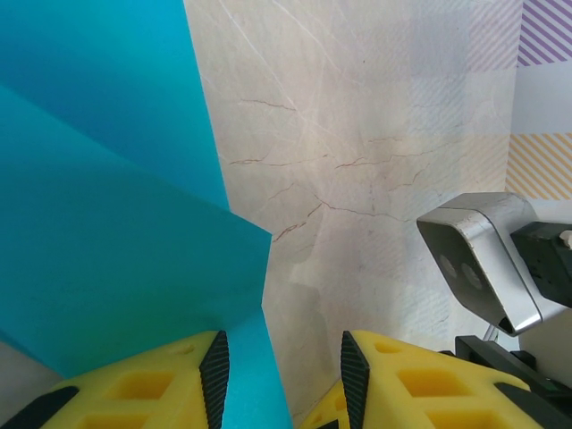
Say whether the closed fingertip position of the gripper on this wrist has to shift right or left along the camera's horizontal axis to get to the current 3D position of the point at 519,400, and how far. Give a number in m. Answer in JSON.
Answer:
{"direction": "right", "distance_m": 0.039}

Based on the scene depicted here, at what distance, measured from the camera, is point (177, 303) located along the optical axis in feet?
0.285

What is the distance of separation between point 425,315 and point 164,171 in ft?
0.750

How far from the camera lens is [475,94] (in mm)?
281

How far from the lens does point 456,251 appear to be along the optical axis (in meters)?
0.120

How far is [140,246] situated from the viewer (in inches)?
3.05

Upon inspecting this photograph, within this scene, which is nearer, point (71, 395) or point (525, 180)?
point (71, 395)

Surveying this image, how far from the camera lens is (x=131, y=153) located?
0.243ft

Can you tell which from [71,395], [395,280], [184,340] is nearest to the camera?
[71,395]

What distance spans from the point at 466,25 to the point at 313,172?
0.669 feet

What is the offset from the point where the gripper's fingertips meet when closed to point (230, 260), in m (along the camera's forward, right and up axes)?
(0.006, -0.015, 0.023)

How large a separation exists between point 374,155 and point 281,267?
7.3cm

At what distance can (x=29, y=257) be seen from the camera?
0.201 feet

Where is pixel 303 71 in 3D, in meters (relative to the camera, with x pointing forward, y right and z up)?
(0.115, 0.007, 0.047)

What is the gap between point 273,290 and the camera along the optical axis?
11.7cm

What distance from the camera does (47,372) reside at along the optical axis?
6.8 centimetres

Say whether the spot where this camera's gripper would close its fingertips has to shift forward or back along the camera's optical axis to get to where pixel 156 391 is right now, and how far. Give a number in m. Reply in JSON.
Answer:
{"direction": "back", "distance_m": 0.021}

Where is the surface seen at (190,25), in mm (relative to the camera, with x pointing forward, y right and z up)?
(82, -21, 45)

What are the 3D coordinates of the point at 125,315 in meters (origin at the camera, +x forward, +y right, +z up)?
(0.077, -0.034, -0.022)

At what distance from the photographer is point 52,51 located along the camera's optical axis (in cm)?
6.1

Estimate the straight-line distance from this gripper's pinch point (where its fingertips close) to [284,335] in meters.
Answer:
0.033

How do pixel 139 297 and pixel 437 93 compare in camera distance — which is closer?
pixel 139 297

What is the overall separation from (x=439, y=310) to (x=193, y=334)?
9.39 inches

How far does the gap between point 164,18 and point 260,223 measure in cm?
5.9

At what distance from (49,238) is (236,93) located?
57 millimetres

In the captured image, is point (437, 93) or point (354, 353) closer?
point (354, 353)

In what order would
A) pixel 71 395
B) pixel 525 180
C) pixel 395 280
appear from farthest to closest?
pixel 525 180, pixel 395 280, pixel 71 395
